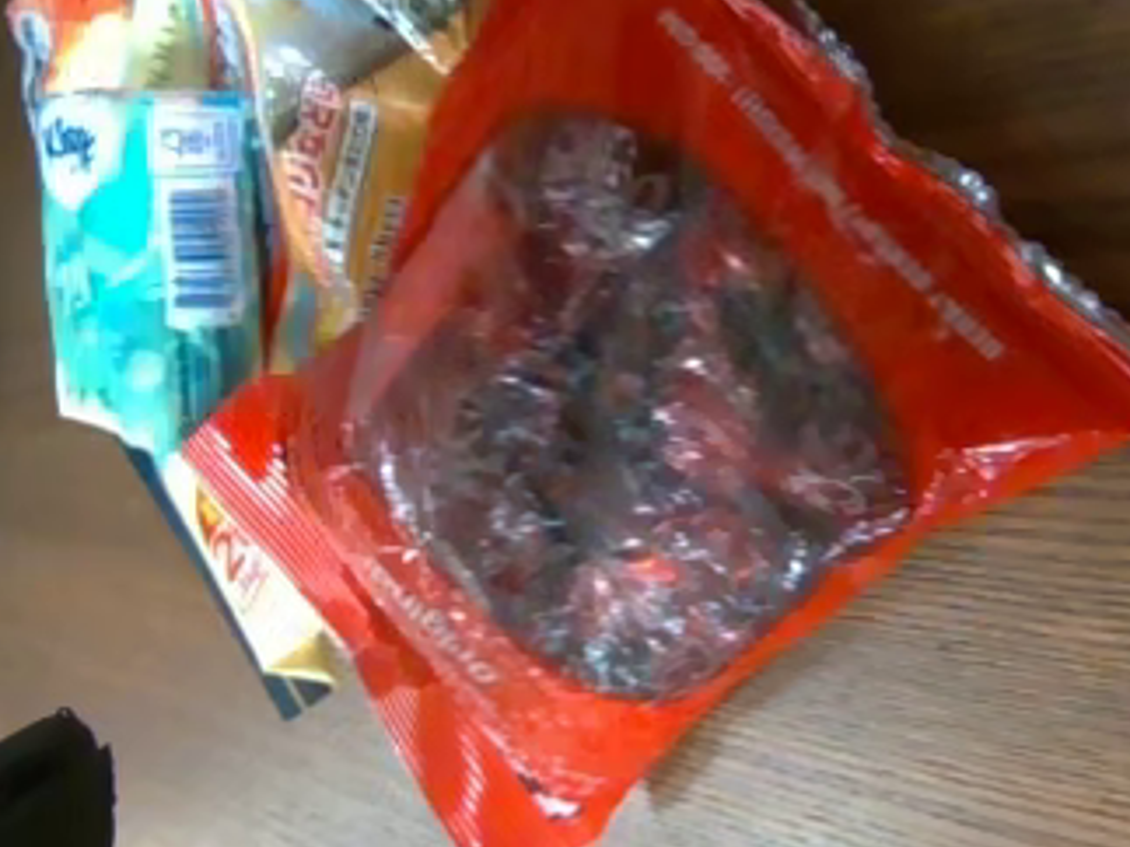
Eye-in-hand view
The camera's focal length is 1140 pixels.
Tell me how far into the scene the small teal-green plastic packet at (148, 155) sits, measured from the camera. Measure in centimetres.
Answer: 22.6
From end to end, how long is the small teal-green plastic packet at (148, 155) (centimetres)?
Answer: 7.4
